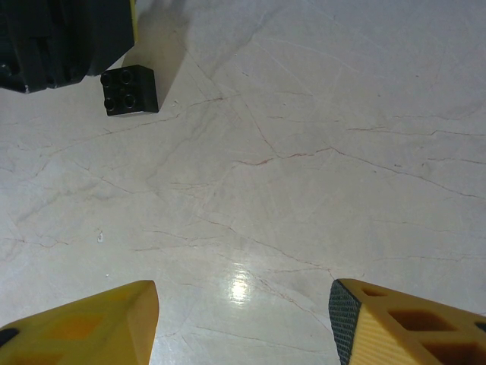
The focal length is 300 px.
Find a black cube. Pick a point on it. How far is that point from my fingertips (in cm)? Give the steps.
Where the fingertips would meet: at (244, 296), depth ~ 9.3 cm
Black cube: at (129, 87), depth ~ 20.4 cm
Forward = object depth - fingertip depth = 20.4 - 9.3 = 11.1 cm
Right of the fingertips ~ -7.7 cm
Down from the fingertips ~ -10.1 cm
Straight-line distance = sqrt(forward**2 + right**2 + down**2) = sqrt(11.1**2 + (-7.7)**2 + (-10.1)**2) = 16.9 cm
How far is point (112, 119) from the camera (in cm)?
23.5
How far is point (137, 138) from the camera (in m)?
0.232
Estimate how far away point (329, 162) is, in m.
0.199
